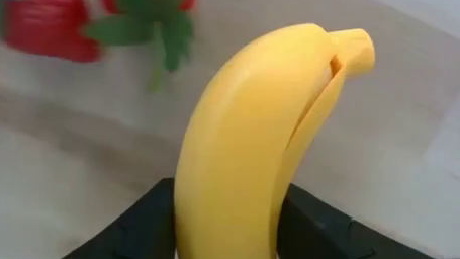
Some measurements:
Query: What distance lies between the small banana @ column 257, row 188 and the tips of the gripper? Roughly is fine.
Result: 3 cm
